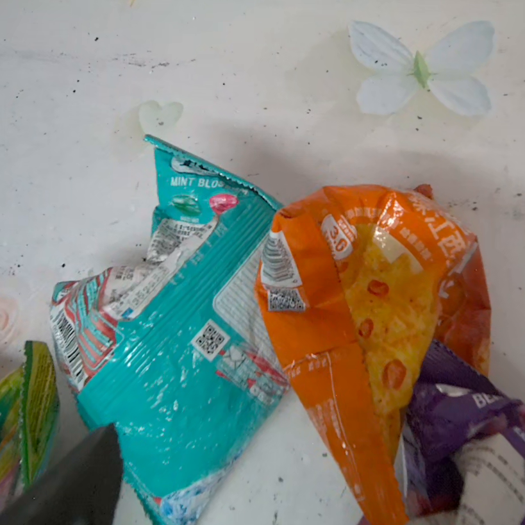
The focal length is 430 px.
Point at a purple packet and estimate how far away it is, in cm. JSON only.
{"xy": [466, 442], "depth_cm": 16.0}
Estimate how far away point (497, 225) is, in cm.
24.6
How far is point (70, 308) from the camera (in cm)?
18.5
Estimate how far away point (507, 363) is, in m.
0.214
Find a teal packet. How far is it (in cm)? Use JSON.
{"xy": [163, 346], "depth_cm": 17.8}
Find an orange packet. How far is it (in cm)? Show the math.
Location: (372, 274)
Endpoints: (297, 392), (486, 288)
Span in the image = √((486 - 297)² + (392 - 288)²) = 216 px
Physical span ≈ 9.1 cm
Depth = focal length · physical span / span in the image = 430 · 9.1 / 216 = 18.1 cm
